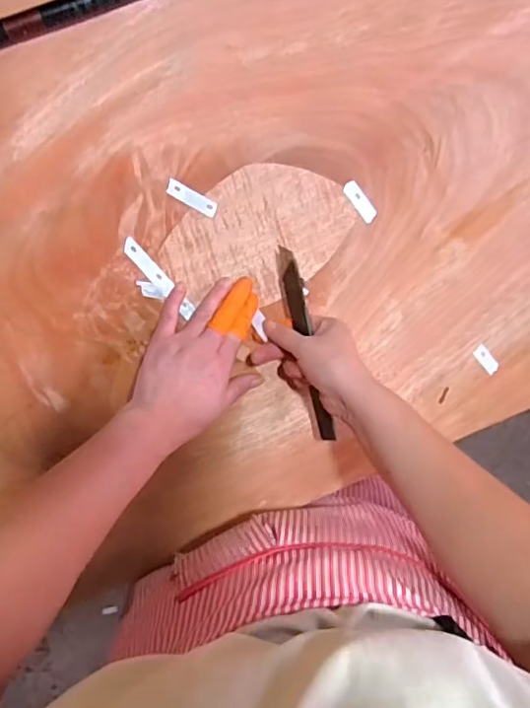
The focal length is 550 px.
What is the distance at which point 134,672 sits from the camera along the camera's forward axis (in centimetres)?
27.7

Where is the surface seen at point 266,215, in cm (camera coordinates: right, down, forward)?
(0.1, -12.7, 50.5)

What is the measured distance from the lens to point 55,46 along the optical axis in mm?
462

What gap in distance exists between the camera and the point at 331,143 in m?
0.511

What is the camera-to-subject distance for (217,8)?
47.3 centimetres

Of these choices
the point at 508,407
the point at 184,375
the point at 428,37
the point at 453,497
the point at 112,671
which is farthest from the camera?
the point at 508,407

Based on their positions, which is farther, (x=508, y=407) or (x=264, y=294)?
(x=508, y=407)

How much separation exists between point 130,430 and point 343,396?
0.553ft

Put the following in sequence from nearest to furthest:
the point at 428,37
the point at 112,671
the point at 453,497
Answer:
the point at 112,671 < the point at 453,497 < the point at 428,37

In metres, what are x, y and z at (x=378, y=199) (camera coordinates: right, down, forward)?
(0.108, -0.146, 0.519)

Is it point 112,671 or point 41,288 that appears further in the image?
point 41,288

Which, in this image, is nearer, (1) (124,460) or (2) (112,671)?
(2) (112,671)

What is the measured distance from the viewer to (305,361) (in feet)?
1.522

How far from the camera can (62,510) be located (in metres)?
0.361

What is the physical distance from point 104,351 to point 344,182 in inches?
10.77

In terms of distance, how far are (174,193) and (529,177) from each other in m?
0.346

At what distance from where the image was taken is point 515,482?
1.361 metres

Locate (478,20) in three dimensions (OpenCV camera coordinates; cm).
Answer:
(20.0, -31.3, 51.5)

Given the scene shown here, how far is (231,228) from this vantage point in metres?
0.503

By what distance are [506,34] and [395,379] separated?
0.344 m

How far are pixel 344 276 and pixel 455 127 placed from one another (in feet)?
0.579

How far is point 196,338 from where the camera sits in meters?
0.477

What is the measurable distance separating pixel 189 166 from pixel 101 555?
1.192 feet
